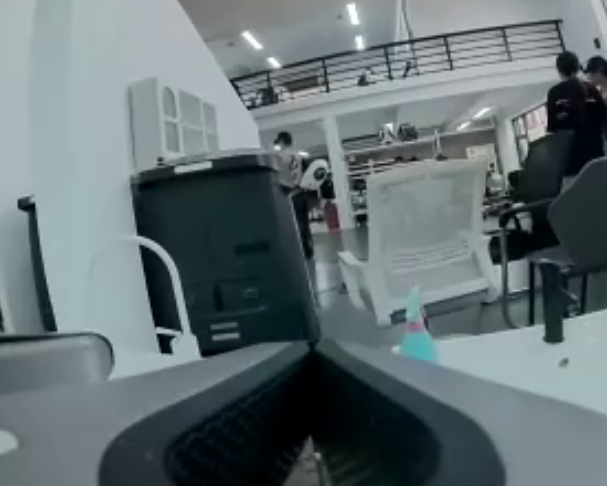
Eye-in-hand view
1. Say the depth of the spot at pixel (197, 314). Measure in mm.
1150 millimeters
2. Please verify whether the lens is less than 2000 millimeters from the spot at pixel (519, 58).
no
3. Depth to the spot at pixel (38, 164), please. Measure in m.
0.866 meters
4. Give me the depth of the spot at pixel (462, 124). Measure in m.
5.960 meters
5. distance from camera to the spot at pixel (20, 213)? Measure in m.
1.464 meters
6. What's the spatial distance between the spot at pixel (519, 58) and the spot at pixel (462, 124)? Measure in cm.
173.2 centimeters
